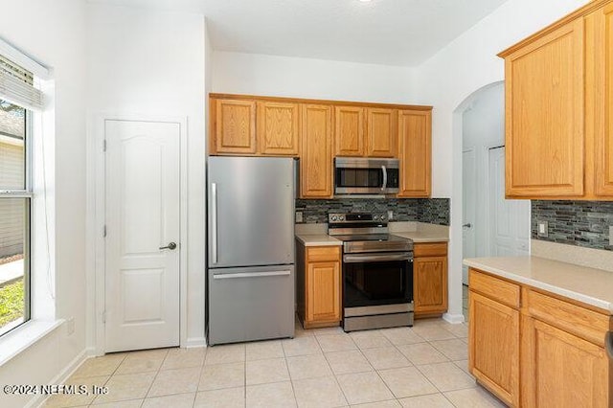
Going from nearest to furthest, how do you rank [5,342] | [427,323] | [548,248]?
[5,342], [548,248], [427,323]

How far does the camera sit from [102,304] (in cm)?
270

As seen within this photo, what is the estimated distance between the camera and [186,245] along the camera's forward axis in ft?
9.29

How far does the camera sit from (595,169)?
1.68 metres

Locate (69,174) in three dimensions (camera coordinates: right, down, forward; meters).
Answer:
(-1.82, -0.22, 2.41)

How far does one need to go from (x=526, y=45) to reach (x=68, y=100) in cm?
329

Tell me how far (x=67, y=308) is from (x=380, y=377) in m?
2.42

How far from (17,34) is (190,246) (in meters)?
1.82

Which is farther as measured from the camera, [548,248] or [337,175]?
[337,175]

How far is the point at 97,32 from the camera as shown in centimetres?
270

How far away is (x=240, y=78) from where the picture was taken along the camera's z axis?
12.1 ft

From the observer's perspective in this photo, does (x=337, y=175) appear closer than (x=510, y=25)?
No

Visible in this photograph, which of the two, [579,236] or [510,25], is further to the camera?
[510,25]

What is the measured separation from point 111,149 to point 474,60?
136 inches

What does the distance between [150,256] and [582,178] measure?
3.15 meters

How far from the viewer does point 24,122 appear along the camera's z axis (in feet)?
6.98

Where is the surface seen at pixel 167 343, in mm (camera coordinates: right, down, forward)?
(-1248, 1248, 2809)

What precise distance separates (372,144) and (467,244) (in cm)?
226

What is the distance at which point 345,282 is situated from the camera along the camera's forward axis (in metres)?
3.18

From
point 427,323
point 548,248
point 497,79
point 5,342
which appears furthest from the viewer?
point 427,323

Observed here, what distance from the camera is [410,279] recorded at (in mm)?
3295

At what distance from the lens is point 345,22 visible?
119 inches

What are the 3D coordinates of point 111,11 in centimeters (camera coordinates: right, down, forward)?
(-169, -166, 271)
